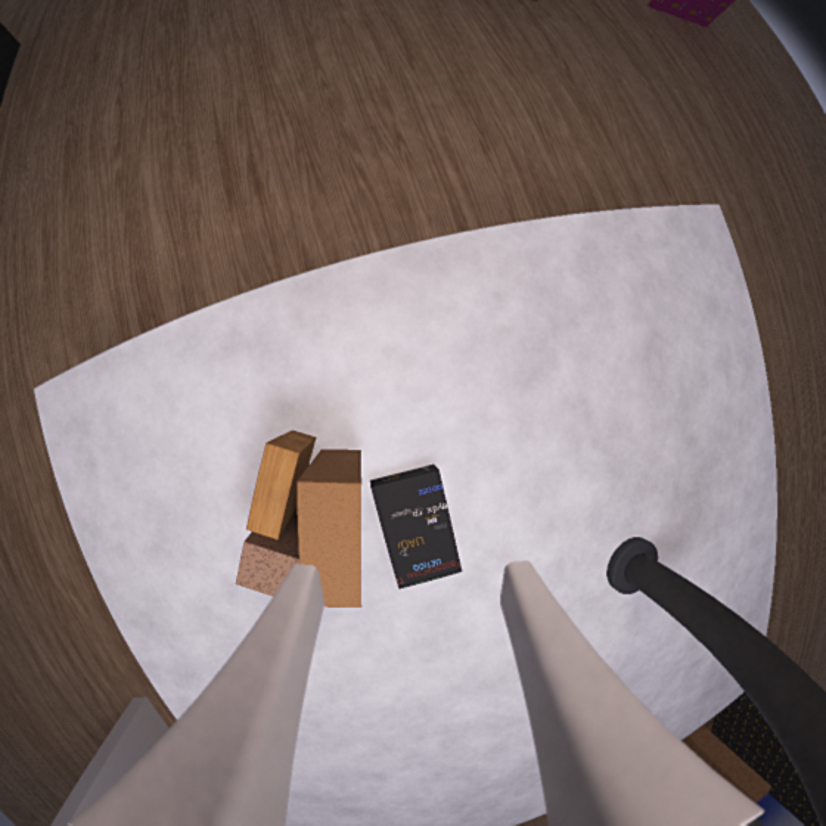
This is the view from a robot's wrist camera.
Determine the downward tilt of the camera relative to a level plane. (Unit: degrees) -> Roughly 82°.
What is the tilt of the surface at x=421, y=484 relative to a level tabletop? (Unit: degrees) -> Roughly 1°.
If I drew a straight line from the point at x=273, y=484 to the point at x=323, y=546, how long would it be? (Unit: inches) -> Roughly 3 inches.
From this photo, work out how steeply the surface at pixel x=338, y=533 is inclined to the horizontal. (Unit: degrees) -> Roughly 0°.
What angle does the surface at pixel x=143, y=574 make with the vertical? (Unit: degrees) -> Roughly 90°.
